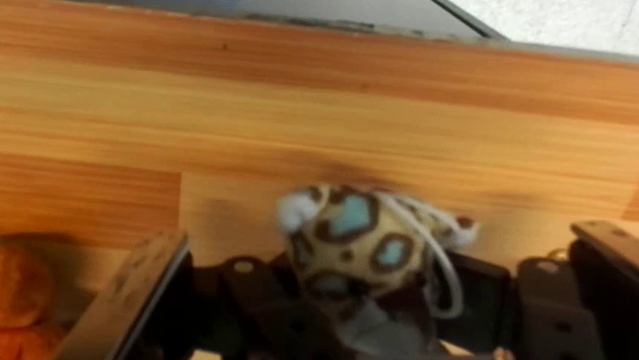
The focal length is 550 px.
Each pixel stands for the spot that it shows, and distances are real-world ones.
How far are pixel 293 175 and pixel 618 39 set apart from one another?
28.87 inches

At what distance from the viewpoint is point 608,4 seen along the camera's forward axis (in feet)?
2.396

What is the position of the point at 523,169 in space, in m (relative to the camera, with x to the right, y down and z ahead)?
(0.059, -0.003, 0.168)

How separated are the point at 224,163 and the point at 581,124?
0.102 meters

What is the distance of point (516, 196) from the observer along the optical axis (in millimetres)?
173

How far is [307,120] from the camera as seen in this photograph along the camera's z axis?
0.501 feet

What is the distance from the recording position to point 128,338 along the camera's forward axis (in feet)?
0.284

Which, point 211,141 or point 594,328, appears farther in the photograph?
point 211,141

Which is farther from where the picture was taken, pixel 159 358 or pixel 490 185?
pixel 490 185

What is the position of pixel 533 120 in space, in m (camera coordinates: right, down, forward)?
(0.059, -0.017, 0.160)

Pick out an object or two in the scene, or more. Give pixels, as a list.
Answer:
- plain orange plush (15, 288)
- tiger plush toy (351, 237)

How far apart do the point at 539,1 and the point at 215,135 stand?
67.9cm

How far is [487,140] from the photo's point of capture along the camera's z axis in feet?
0.532

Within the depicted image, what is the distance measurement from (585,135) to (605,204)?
26 millimetres

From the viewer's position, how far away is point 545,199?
17.4 centimetres

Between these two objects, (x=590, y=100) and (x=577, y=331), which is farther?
(x=590, y=100)

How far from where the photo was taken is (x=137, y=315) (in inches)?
3.65

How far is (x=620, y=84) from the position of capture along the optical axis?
15.8cm
